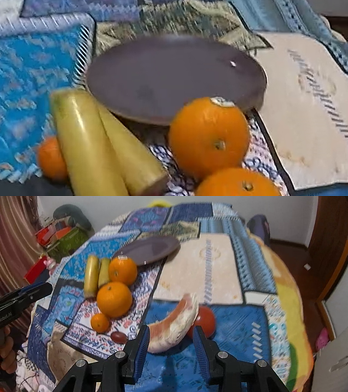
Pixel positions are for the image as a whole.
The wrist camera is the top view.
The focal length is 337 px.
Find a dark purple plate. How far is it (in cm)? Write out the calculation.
Pixel: (175, 81)
Opposite edges: (85, 80), (267, 80)
Apparent size = 267 - 85 = 182 px
True size ≈ 19.2 cm
Distance from the camera = focal length × true size / apparent size = 337 × 19.2 / 182 = 35.6 cm
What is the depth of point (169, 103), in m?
0.335
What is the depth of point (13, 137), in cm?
29.2
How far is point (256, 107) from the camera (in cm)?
34.4
